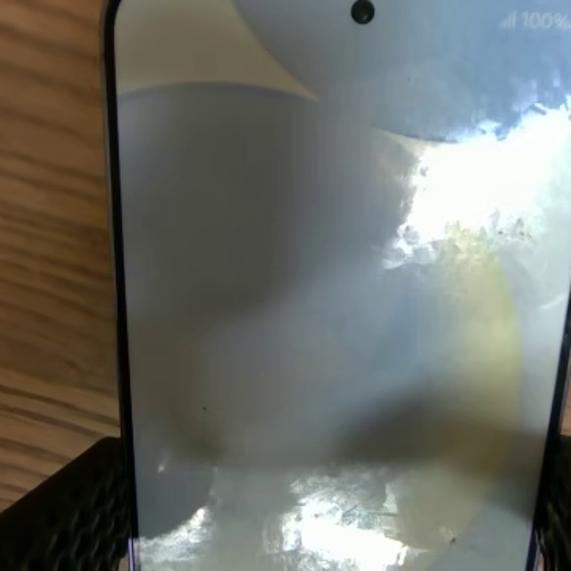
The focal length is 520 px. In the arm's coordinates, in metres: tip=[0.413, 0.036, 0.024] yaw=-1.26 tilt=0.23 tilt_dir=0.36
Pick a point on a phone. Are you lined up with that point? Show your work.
Phone: pixel (359, 140)
Spot straight below the gripper: (315, 468)
Gap right in the image ≈ 0.006 m
Gap up in the image ≈ 0.058 m
Image right, in the arm's axes = (cos(yaw), sin(yaw)) = (cos(-1.26), sin(-1.26)) = (0.306, -0.952)
Image up, in the arm's axes = (-sin(yaw), cos(yaw)) = (0.952, 0.306)
Move = gap right × image right + gap up × image up = 0.006 × (0.306, -0.952) + 0.058 × (0.952, 0.306) = (0.057, 0.012) m
Goal = tip + move = (0.413, 0.036) + (0.057, 0.012) = (0.470, 0.048) m
Length of the move = √(0.057² + 0.012²) = 0.058 m
Lined up (within 0.02 m)? 0.058 ≥ 0.02, so no
